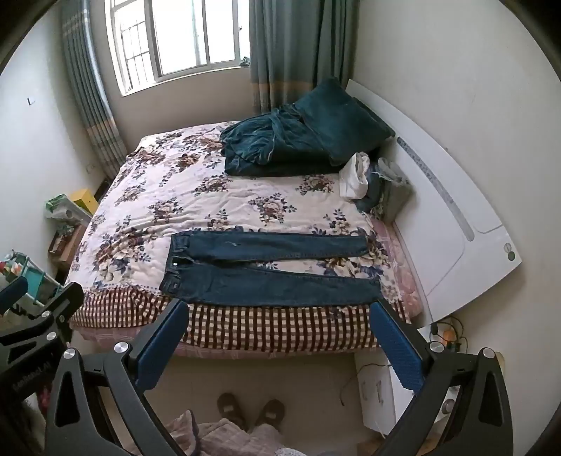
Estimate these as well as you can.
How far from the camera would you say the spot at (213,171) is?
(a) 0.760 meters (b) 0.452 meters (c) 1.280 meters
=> (c) 1.280 meters
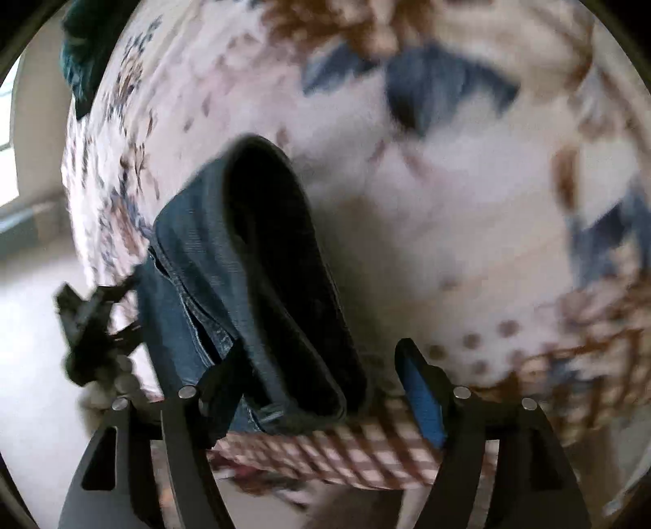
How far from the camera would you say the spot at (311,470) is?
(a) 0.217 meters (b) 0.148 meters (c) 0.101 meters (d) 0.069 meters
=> (a) 0.217 meters
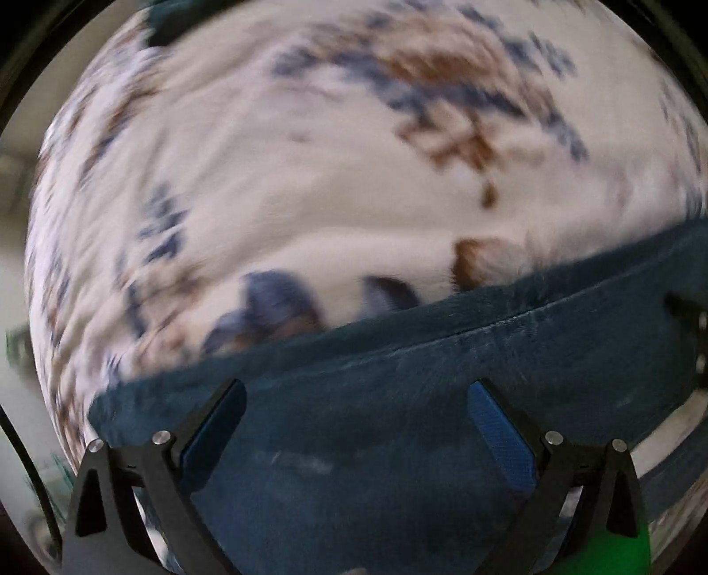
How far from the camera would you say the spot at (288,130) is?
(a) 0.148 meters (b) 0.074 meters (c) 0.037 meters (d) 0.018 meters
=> (a) 0.148 meters
